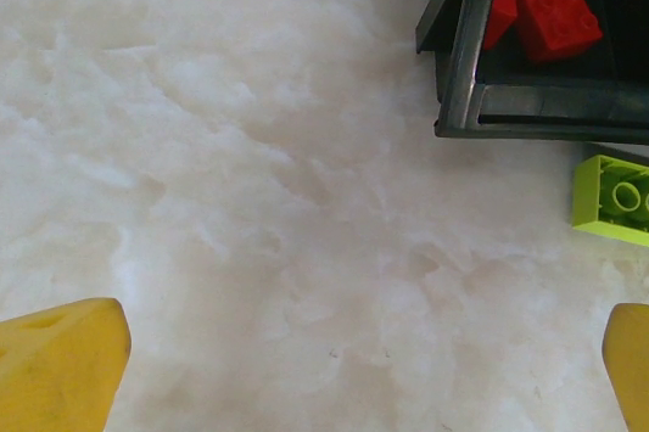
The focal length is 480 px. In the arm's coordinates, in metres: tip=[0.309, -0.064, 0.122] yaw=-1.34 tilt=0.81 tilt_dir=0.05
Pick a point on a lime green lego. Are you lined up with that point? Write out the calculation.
Lime green lego: pixel (626, 201)
Going straight down, the gripper lands at: (314, 322)
Offset right in the image ≈ 0.138 m
Offset up in the image ≈ 0.054 m
Image right, in the arm's axes = (cos(yaw), sin(yaw)) = (cos(-1.34), sin(-1.34)) = (0.229, -0.973)
Image up, in the arm's axes = (-sin(yaw), cos(yaw)) = (0.973, 0.229)
Move = offset right × image right + offset up × image up = 0.138 × (0.229, -0.973) + 0.054 × (0.973, 0.229) = (0.084, -0.122) m
Target = tip + move = (0.309, -0.064) + (0.084, -0.122) = (0.393, -0.186) m
Length of the move = √(0.084² + (-0.122)²) = 0.148 m
Lined up (within 0.02 m)? 0.148 ≥ 0.02, so no
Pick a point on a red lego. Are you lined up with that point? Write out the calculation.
Red lego: pixel (558, 28)
Going straight down, the gripper lands at: (314, 322)
Offset right in the image ≈ 0.110 m
Offset up in the image ≈ 0.135 m
Image right, in the arm's axes = (cos(yaw), sin(yaw)) = (cos(-1.34), sin(-1.34)) = (0.229, -0.973)
Image up, in the arm's axes = (-sin(yaw), cos(yaw)) = (0.973, 0.229)
Move = offset right × image right + offset up × image up = 0.110 × (0.229, -0.973) + 0.135 × (0.973, 0.229) = (0.157, -0.076) m
Target = tip + move = (0.309, -0.064) + (0.157, -0.076) = (0.466, -0.140) m
Length of the move = √(0.157² + (-0.076)²) = 0.174 m
Lined up (within 0.02 m)? 0.174 ≥ 0.02, so no
